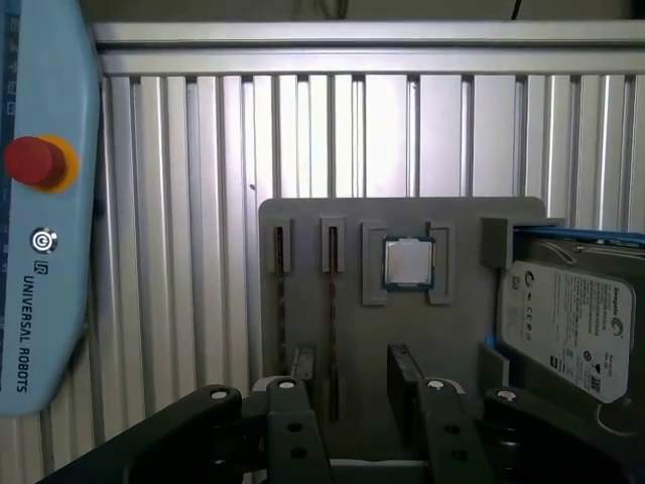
Q1. From the camera, how far is the surface at (605, 369)? In centimeters, please. Round it. Answer in JSON.
A1. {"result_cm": 19}

Q2. how far apart the surface at (58, 90) and the surface at (573, 24)
In centimeters, please. Round it. Answer in JSON.
A2. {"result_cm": 35}

Q3. The surface at (58, 90) is less than 40 centimetres from camera, true? Answer in JSON.
A3. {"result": true}

Q4. need distance the surface at (424, 155) to the surface at (102, 146)
In centimeters, please. Round it. Answer in JSON.
A4. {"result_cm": 23}

